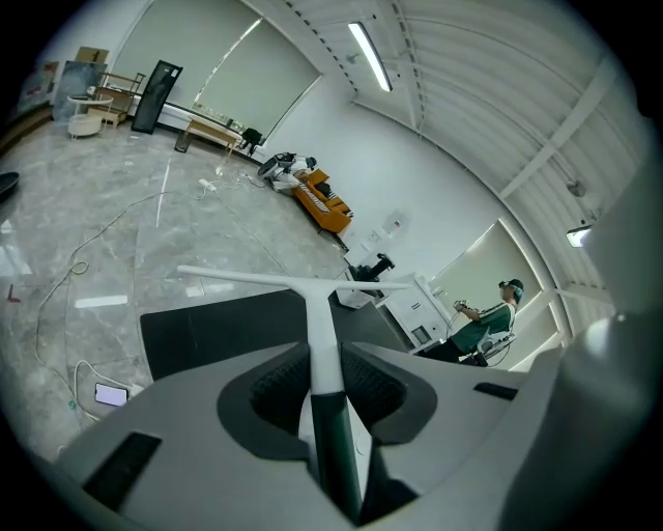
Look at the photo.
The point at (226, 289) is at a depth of 98.5 cm.
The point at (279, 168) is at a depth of 265.2 cm.
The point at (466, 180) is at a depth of 216.7 cm.
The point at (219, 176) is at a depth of 180.2 cm.
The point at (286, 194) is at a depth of 326.9 cm.
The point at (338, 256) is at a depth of 287.3 cm.
